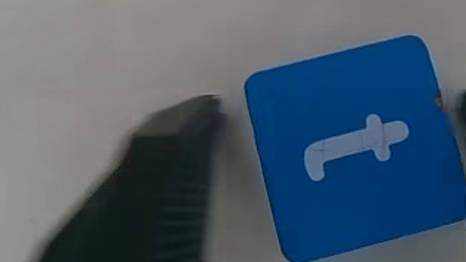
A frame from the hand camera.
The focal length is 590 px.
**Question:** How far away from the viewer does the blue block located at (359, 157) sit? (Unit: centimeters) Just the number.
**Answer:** 10.1

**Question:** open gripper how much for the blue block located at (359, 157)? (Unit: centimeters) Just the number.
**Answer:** 3.3

